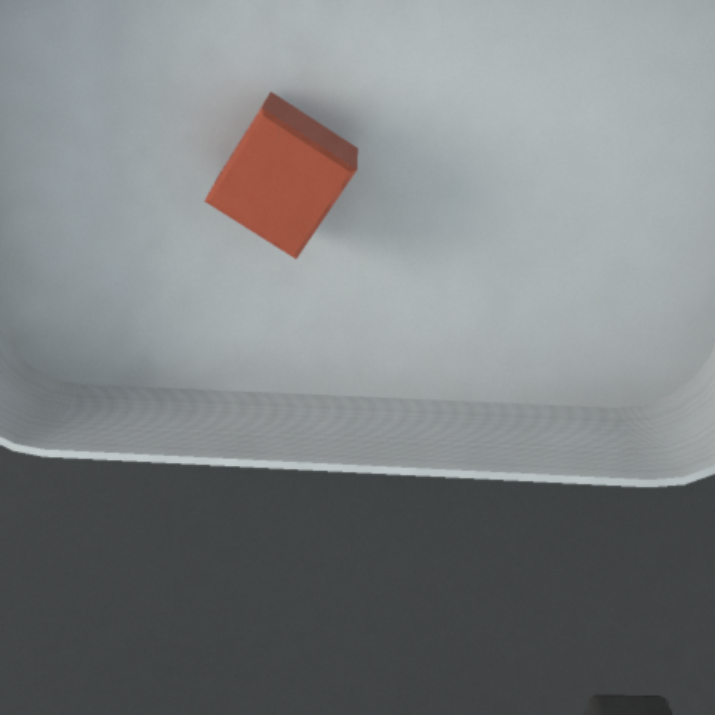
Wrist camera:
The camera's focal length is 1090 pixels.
How big is the gap between the gripper tips and the block near <283, 176>? In cm, please. Number only.
17.4
How big is the gap between the gripper tips and the tray near <453, 280>? In cm, please. Number only.
20.6
How big is the gap between the gripper tips and the point at <270, 662>? In cm, please. Number only.
25.6
